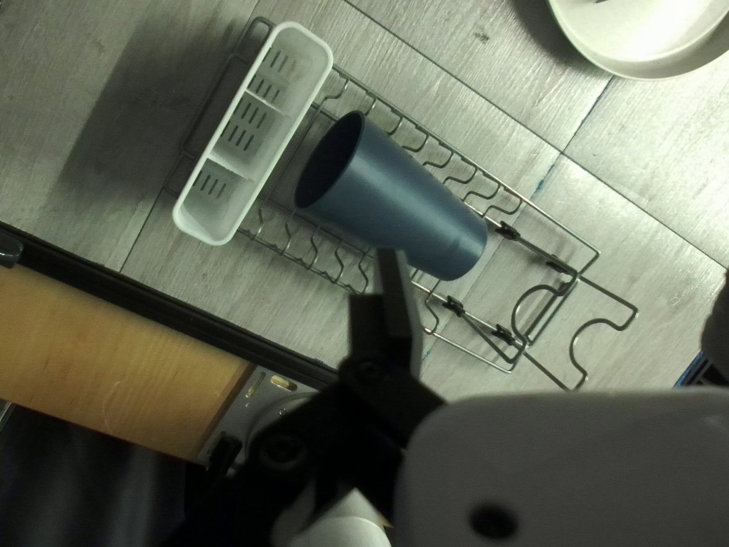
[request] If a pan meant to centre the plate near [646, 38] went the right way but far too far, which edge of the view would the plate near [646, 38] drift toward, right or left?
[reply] left
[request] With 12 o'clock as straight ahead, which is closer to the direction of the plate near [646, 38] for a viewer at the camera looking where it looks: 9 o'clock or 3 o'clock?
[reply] 3 o'clock
